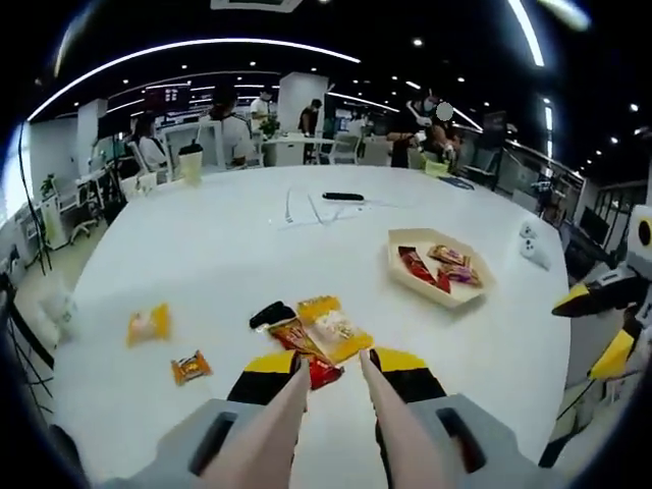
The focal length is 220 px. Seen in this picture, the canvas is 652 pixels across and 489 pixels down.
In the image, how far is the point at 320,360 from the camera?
181mm

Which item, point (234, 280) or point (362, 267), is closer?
point (234, 280)

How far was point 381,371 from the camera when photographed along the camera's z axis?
0.080 metres

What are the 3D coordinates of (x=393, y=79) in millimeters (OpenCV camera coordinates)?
(1531, -4179, 3908)

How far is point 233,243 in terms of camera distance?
0.352 m

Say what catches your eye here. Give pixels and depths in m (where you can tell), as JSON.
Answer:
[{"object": "yellow packet", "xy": [331, 328], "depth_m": 0.216}, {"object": "cup", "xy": [191, 163], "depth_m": 0.546}, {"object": "orange-brown packet", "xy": [290, 334], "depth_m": 0.205}, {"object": "red packet", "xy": [324, 374], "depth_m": 0.169}, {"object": "beige hexagonal tray", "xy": [416, 242]}]

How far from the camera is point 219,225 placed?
402 mm

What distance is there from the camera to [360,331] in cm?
22.0

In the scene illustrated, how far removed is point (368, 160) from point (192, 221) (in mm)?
4733

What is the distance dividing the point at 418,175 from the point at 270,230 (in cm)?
112.7

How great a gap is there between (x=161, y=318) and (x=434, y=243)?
1.561ft

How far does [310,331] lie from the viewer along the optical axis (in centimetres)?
21.5

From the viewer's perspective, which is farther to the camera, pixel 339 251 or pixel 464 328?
pixel 339 251

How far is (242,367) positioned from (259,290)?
4.36 inches

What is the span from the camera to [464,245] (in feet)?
1.242

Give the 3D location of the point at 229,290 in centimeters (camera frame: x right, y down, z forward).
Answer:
(-13.3, 5.3, 25.8)

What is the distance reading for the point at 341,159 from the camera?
2.877 meters

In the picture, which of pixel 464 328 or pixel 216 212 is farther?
pixel 216 212
